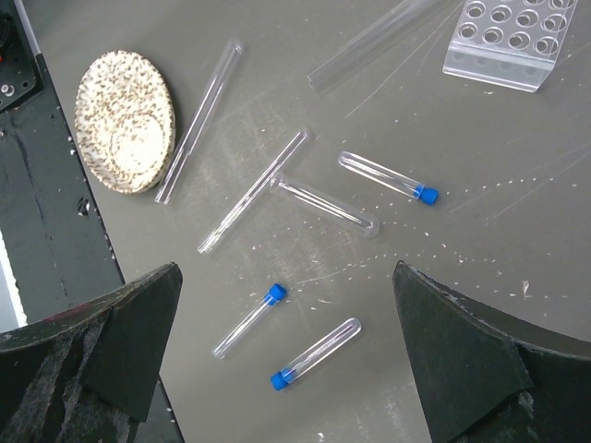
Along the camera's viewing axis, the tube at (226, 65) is 36.4 centimetres out.
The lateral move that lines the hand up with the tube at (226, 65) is 6.5 centimetres left.
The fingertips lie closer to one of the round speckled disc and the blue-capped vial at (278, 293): the blue-capped vial.
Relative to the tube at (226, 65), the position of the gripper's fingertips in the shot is lower.
